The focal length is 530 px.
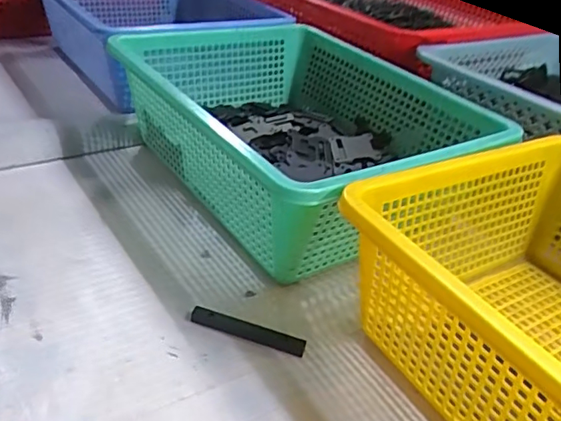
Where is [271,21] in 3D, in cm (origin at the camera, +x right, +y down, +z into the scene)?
(-1.0, -20.4, 57.5)

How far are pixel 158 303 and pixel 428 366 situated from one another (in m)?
0.18

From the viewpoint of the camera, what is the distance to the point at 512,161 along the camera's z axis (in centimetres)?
37.8

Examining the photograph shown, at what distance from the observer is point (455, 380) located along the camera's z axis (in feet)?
0.92

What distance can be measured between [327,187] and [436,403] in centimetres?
13.7

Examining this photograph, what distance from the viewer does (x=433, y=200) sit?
34.8 cm

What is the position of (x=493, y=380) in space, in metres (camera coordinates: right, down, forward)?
(0.101, 0.081, 0.254)

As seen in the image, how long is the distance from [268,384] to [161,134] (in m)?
0.26

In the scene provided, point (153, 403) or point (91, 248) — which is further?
point (91, 248)

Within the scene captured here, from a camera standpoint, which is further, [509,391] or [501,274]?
[501,274]

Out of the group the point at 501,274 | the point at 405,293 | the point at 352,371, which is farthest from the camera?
the point at 501,274

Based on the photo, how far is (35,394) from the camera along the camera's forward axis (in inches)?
11.48

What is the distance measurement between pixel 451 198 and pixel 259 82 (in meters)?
0.30

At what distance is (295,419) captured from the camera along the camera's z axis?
0.972 ft

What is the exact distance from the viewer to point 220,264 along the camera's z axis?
0.40m

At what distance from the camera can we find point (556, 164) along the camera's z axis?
40.9 centimetres

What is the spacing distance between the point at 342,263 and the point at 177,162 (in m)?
0.18

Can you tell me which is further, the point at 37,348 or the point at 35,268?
the point at 35,268

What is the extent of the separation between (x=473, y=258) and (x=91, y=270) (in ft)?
0.92

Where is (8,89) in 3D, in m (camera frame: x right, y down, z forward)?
(-0.316, -0.140, 0.620)

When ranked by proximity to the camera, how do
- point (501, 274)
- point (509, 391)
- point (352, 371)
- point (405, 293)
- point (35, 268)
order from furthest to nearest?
point (501, 274), point (35, 268), point (352, 371), point (405, 293), point (509, 391)

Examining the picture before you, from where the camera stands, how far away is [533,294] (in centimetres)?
40.5

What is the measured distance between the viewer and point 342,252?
39.7cm
